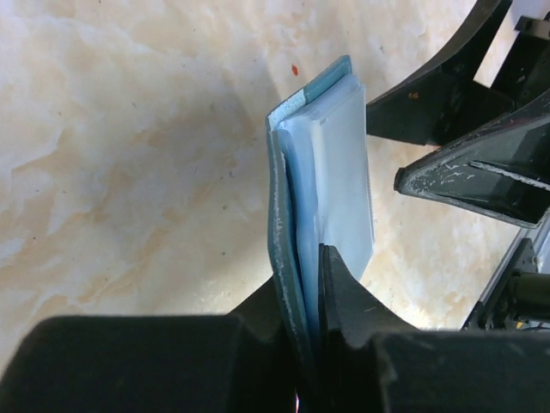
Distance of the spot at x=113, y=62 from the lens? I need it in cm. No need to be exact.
About 18 cm.

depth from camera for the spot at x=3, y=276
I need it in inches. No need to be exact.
About 6 in.

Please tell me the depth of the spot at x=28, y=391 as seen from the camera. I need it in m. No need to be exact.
About 0.03 m.

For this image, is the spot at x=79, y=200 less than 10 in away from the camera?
Yes.

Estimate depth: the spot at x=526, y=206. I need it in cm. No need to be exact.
About 18 cm.

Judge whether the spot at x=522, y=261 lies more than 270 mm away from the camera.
Yes.

